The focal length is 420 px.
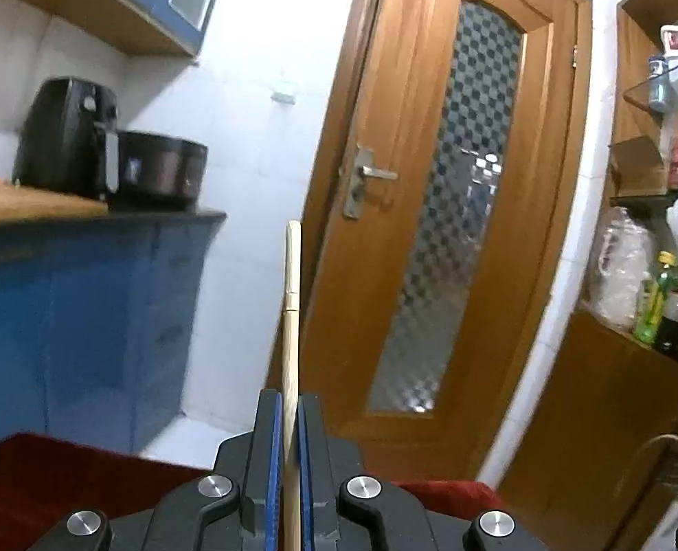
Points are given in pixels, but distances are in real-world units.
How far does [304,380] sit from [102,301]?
574mm

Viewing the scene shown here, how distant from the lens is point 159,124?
4.406ft

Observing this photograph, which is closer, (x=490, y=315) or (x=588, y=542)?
(x=588, y=542)

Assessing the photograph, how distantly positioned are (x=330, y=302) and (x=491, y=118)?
2.374ft

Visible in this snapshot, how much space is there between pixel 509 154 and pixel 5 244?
1272 mm

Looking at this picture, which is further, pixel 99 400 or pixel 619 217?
pixel 619 217

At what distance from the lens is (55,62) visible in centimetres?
95.3

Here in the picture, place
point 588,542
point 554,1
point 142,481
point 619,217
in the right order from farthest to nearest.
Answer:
1. point 554,1
2. point 619,217
3. point 588,542
4. point 142,481

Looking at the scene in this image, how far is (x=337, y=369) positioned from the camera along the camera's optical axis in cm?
115.7

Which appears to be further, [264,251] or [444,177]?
[264,251]

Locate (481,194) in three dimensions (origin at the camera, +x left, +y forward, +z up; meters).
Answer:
(-0.423, 1.191, 0.240)

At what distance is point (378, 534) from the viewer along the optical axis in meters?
0.067

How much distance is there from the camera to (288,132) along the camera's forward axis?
4.347ft

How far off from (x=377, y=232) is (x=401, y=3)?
0.642 m

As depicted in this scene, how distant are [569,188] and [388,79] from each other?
2.389ft

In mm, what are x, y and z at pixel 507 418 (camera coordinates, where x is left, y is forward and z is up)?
(-620, 1386, -505)

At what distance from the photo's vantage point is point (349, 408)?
120.3 centimetres

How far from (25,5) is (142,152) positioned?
0.595 meters

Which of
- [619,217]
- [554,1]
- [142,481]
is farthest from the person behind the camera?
[554,1]

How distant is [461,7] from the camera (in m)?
1.044

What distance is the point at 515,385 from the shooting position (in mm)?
1369

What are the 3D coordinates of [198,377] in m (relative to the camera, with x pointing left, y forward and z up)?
(0.518, 1.479, -0.378)

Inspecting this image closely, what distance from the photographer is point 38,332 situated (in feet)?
1.994
